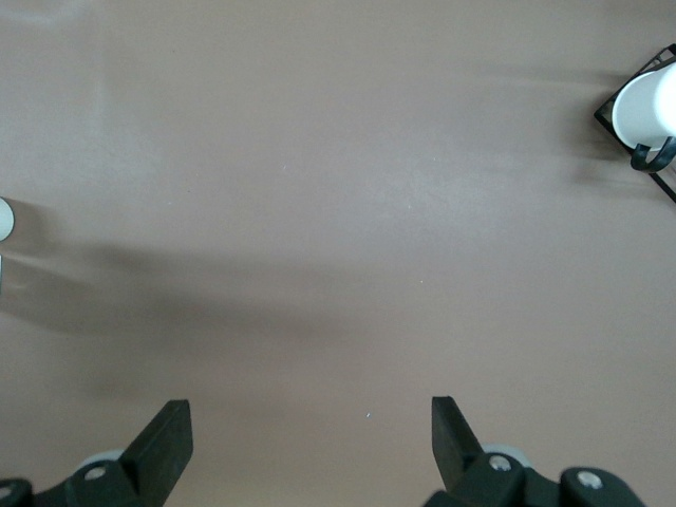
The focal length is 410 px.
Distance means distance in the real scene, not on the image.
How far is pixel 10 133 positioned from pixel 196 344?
1.452ft

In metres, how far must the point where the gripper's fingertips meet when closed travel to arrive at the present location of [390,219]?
0.46

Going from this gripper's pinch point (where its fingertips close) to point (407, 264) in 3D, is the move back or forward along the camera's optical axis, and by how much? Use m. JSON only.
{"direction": "forward", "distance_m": 0.444}

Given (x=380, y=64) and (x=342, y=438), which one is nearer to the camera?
(x=380, y=64)

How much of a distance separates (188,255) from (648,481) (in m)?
0.77

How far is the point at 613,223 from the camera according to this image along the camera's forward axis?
58.1 centimetres

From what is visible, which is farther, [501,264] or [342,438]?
[342,438]

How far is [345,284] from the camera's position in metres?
0.62

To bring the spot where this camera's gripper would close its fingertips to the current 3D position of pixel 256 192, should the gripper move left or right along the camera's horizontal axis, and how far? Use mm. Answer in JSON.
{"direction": "left", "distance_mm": 116}

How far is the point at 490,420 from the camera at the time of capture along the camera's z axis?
0.62 m

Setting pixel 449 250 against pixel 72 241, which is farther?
pixel 72 241

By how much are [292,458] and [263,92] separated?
568mm

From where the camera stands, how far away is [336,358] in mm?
628

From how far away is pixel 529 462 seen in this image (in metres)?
0.62

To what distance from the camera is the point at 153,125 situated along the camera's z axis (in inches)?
24.36

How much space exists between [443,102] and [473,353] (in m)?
0.37

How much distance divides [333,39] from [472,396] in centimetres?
56.8

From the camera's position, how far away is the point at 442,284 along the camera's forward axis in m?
0.61

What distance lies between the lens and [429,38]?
579 millimetres

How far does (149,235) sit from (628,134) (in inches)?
26.61

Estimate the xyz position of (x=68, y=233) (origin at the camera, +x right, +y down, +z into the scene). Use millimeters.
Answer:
(-433, -34, 643)

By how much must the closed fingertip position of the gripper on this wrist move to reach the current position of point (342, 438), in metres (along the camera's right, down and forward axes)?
(0.014, 0.228, 0.474)

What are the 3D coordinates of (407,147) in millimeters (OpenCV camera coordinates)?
(97, -157, 594)

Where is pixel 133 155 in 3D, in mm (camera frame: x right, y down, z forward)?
(-319, -153, 625)

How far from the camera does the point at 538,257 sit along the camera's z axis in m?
0.59
